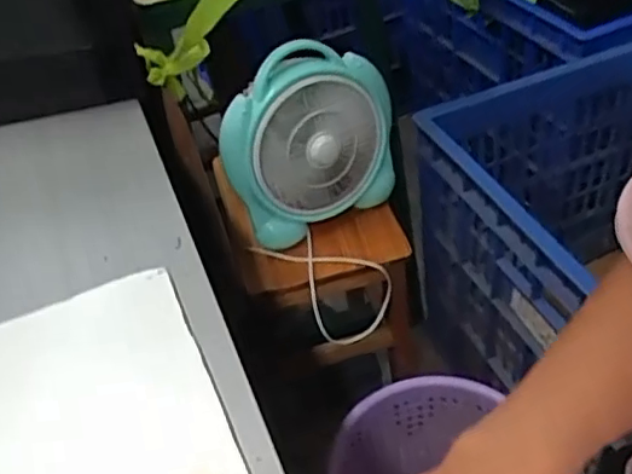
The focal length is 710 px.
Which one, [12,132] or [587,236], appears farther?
[587,236]

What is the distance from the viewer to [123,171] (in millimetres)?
621

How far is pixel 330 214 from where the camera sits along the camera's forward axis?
950 mm

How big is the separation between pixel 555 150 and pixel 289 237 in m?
0.525

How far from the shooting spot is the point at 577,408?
14.06 inches

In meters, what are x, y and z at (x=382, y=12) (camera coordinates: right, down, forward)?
(0.158, -0.534, 1.678)

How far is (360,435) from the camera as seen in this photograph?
93.0cm

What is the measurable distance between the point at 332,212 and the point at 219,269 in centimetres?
19.0

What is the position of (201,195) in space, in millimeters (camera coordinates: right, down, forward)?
(-127, -46, 788)

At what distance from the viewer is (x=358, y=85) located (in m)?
0.895

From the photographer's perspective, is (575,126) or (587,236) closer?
(575,126)

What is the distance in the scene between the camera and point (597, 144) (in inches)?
48.95

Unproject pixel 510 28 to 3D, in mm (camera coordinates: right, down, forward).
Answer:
(389, -416, 1401)

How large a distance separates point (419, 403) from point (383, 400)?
0.054m

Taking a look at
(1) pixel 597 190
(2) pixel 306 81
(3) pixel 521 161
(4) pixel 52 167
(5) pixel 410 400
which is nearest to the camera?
(4) pixel 52 167

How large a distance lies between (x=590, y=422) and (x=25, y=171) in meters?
0.480

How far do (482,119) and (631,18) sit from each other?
1.158ft

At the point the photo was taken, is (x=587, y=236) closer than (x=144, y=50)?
No

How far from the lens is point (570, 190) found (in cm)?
127.5

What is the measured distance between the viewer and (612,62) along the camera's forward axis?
1.143 metres

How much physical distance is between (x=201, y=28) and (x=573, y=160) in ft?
2.347

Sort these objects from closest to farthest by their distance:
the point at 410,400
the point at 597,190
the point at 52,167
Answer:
the point at 52,167 → the point at 410,400 → the point at 597,190

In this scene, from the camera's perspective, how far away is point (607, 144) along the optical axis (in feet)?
4.130
